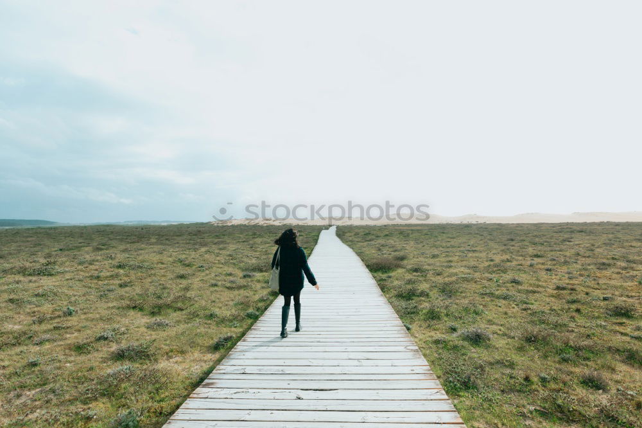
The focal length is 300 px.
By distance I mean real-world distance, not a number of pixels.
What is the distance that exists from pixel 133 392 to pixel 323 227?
64619 mm

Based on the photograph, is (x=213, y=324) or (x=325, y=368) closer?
(x=325, y=368)

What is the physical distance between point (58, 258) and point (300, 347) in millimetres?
24246

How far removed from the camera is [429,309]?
10.2 m

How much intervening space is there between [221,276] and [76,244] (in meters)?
27.1

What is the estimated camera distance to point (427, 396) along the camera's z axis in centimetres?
432

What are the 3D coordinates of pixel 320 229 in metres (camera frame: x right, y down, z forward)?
(-0.20, 3.21, 63.62)

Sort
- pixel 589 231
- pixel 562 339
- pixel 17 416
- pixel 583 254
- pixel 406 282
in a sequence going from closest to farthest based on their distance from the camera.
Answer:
pixel 17 416, pixel 562 339, pixel 406 282, pixel 583 254, pixel 589 231

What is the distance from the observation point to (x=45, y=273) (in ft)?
54.4

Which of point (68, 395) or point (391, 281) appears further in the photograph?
point (391, 281)

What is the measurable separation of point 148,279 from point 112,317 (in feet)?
19.0

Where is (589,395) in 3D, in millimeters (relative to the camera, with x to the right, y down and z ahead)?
(4856, 3278, 5402)

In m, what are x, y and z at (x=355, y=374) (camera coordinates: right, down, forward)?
(0.57, 2.67, 4.96)

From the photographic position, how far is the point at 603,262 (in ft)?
58.2

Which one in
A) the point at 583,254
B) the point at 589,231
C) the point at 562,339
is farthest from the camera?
the point at 589,231

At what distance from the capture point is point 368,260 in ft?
63.6

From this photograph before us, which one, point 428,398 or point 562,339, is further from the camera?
point 562,339

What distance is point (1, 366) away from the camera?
6.74m

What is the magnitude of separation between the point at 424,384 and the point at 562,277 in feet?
46.9

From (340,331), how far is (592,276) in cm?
1522

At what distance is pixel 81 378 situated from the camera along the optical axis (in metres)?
6.22

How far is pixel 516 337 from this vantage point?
805cm

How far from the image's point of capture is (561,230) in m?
45.5
